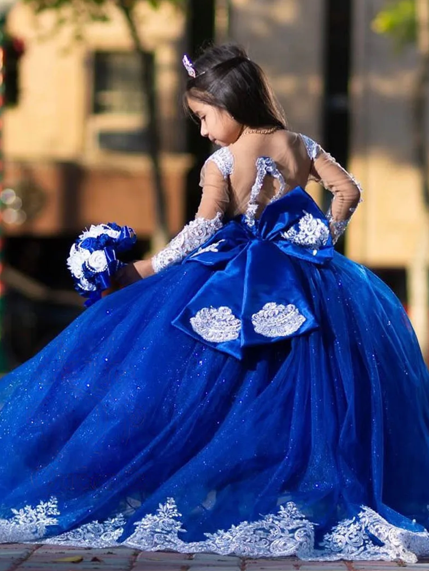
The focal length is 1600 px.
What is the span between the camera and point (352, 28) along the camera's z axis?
27.1 m

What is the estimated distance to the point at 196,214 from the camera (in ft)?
20.0

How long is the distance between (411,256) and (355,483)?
2171 cm

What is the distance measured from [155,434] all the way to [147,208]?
20849 mm

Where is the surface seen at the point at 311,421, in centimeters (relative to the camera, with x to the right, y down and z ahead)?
(34, 47, 553)

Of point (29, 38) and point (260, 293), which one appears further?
point (29, 38)

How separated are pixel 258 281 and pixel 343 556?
1.08m

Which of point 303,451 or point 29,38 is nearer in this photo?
point 303,451

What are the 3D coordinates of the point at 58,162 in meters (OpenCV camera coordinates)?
(-2.55, -2.02, 26.10)

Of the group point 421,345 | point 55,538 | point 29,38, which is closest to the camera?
point 55,538

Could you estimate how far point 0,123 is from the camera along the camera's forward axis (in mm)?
18954

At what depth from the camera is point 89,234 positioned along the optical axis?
5.91 m

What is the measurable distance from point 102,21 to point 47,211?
18.7 feet

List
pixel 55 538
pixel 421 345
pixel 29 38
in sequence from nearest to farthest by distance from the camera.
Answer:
pixel 55 538
pixel 421 345
pixel 29 38

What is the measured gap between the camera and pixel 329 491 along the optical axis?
5391mm

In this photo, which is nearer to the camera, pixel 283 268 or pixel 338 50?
pixel 283 268

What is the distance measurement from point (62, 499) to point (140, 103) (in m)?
21.6

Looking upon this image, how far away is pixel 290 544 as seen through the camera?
17.2ft

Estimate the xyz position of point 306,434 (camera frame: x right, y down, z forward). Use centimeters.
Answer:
(32, 52, 552)

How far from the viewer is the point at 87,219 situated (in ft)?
86.3

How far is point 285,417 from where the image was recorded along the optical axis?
18.2 feet

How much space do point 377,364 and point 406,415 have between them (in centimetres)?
21

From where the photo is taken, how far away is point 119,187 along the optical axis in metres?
26.2
